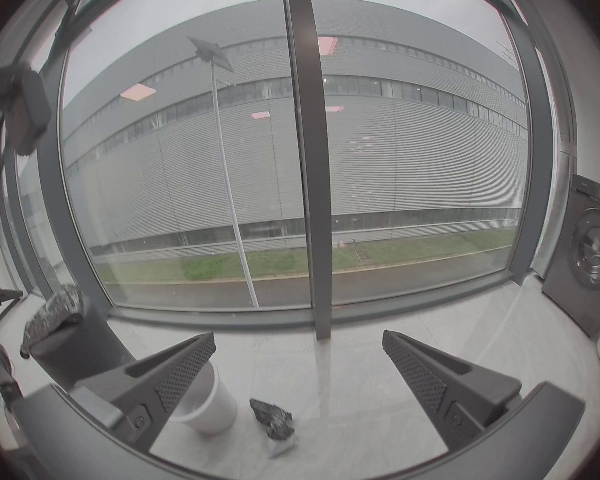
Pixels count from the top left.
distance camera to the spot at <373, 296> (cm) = 86.2
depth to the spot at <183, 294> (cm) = 81.6
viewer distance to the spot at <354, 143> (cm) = 59.2
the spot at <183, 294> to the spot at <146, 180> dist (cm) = 59.1
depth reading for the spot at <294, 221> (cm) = 69.4
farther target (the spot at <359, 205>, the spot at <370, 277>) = spot at <370, 277>
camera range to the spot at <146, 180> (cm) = 58.7
